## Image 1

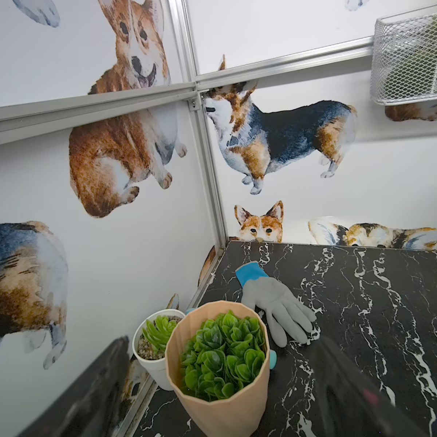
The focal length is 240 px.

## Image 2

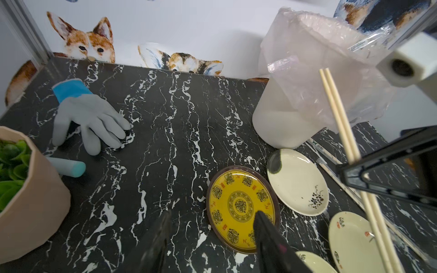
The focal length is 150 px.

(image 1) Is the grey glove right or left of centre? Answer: Right
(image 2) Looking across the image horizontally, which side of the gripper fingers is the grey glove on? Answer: Left
